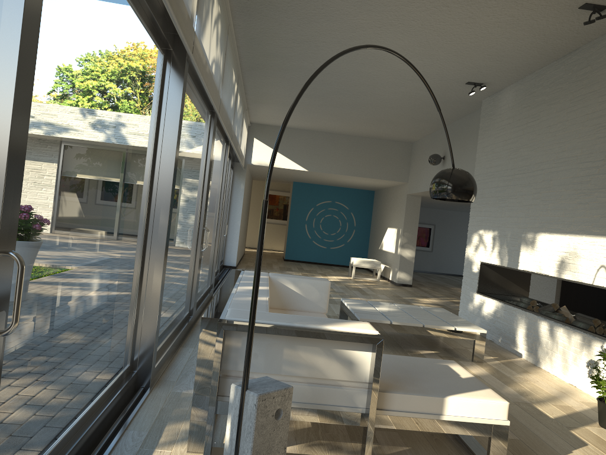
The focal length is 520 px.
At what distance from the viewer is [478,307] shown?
6.55 metres

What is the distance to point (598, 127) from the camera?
4.52 m

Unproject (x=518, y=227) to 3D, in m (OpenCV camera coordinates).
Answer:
(2.36, 0.07, 5.74)

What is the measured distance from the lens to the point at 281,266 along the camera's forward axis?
12.6m

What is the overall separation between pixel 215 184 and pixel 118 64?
393 cm

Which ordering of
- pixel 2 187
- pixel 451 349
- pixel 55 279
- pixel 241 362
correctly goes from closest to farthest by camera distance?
1. pixel 2 187
2. pixel 55 279
3. pixel 241 362
4. pixel 451 349

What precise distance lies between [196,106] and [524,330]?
3926 mm

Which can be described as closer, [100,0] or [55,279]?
[55,279]

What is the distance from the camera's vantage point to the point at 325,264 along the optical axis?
14.5m

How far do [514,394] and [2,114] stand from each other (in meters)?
3.92

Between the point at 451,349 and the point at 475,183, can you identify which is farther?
the point at 451,349

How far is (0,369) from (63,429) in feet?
2.75

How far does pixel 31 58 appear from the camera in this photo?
1439mm

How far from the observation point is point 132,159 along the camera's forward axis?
2754mm

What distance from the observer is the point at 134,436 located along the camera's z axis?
258 cm

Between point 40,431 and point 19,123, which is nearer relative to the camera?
point 19,123

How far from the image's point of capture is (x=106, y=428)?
2.67 metres

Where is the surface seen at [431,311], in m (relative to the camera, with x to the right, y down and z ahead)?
(1.41, 1.00, 5.77)

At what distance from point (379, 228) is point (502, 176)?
23.6ft

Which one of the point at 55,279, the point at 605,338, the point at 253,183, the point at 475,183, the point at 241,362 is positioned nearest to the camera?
the point at 55,279

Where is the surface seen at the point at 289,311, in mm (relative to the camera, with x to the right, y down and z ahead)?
(-118, 767, 4445)

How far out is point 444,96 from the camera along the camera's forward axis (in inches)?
283

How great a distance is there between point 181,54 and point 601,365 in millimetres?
3385
